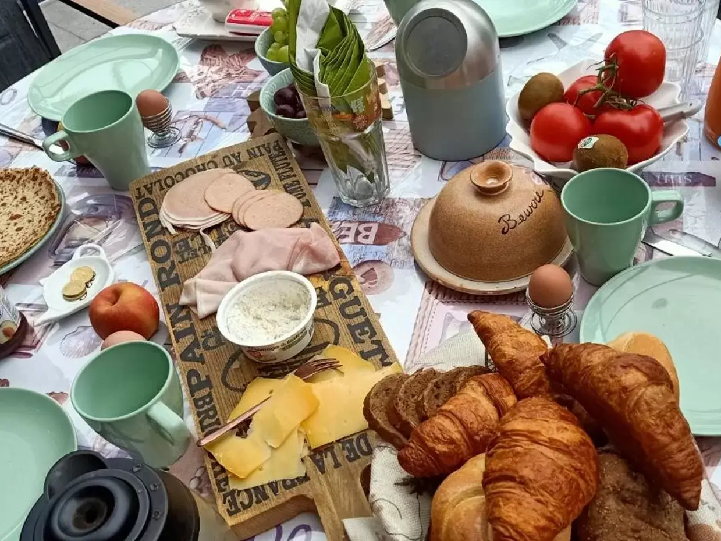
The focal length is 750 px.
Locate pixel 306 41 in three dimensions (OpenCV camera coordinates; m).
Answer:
(-0.07, -0.31, 1.02)

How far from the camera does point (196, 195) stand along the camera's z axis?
3.87 feet

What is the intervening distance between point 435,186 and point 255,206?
27cm

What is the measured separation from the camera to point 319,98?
102 cm

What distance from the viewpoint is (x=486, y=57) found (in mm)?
1050

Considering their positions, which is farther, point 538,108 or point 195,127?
point 195,127

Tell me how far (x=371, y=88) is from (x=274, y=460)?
51cm

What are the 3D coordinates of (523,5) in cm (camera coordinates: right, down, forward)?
(32, -52, 143)

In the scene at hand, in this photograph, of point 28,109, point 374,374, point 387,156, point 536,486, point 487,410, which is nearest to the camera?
point 536,486

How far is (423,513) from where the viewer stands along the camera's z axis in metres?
0.69

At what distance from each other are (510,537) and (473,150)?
0.74 meters

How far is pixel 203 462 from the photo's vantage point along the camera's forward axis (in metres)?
0.85

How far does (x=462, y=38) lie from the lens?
1025 millimetres

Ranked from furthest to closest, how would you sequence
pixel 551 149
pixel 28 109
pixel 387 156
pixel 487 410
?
pixel 28 109 → pixel 387 156 → pixel 551 149 → pixel 487 410

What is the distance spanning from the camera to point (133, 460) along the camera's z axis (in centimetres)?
64

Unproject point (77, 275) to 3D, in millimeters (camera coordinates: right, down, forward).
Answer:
(-395, 6, 1115)

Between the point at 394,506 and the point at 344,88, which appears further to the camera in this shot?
the point at 344,88

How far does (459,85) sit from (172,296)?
0.50m

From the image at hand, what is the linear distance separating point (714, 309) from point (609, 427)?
0.30 metres

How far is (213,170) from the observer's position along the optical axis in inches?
47.7

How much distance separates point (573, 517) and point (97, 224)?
91 centimetres

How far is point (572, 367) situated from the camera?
63cm

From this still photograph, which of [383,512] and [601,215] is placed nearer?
[383,512]
